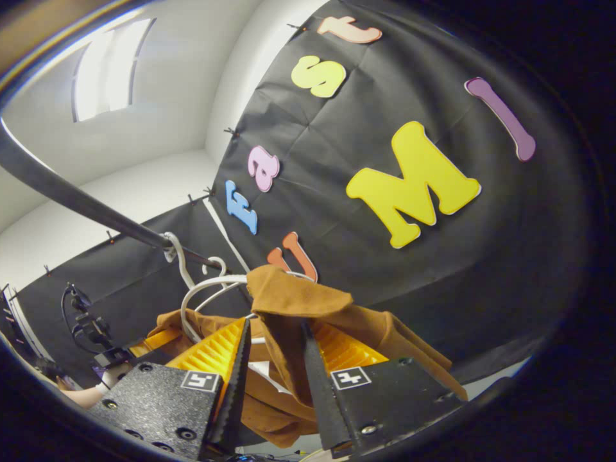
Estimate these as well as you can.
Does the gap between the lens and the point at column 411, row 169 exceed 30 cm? yes
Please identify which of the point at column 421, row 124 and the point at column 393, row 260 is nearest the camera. The point at column 421, row 124 is the nearer one.
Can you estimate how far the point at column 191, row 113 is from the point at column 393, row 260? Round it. Just about 233 cm.
